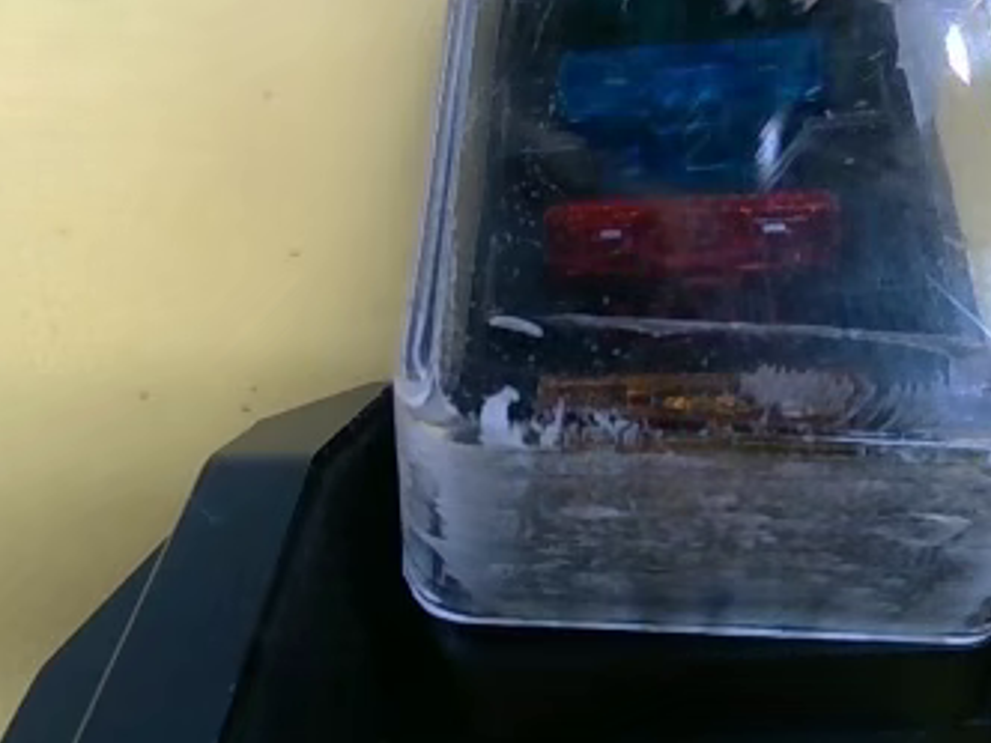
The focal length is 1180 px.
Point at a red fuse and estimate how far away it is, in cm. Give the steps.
Pixel: (780, 234)
Edge pixels: (547, 247), (836, 234)
Size in the image = sqrt((836 - 547)**2 + (247 - 234)**2) = 289 px
Physical size ~ 1.7 cm
Depth = focal length * physical size / size in the image = 1180 * 1.7 / 289 = 6.9 cm
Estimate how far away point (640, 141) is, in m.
0.074
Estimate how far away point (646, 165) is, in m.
0.073
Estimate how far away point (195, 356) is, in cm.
11.0
